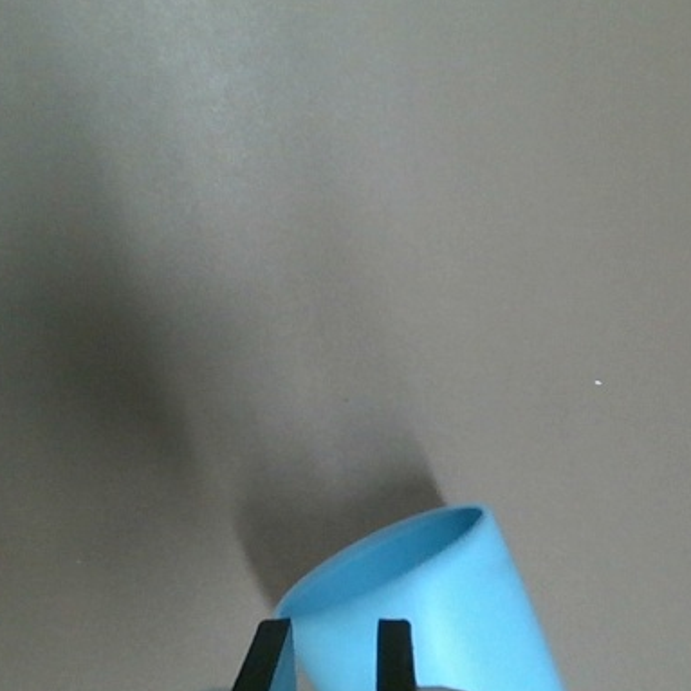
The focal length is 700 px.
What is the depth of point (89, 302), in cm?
24.4
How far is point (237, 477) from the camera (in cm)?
25.1
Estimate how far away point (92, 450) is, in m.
0.242
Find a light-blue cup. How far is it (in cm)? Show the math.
Location: (437, 571)
Edges: (314, 684), (528, 599)
Span in pixels = sqrt((528 - 314)^2 + (684 - 599)^2) = 230 px
Actual span: about 6.4 cm
Depth = focal length * actual span / span in pixels = 700 * 6.4 / 230 = 19.5 cm
